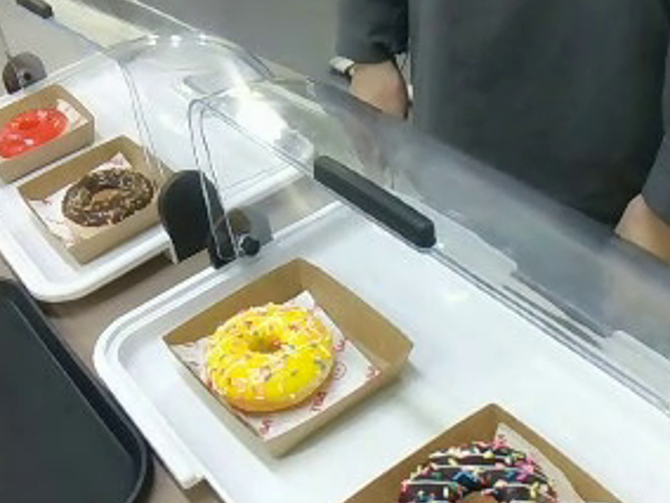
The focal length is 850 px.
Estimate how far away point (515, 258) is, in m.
0.40
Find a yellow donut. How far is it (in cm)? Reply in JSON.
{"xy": [274, 350], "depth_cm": 60.2}
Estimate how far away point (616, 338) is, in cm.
35.9
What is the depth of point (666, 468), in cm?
50.8
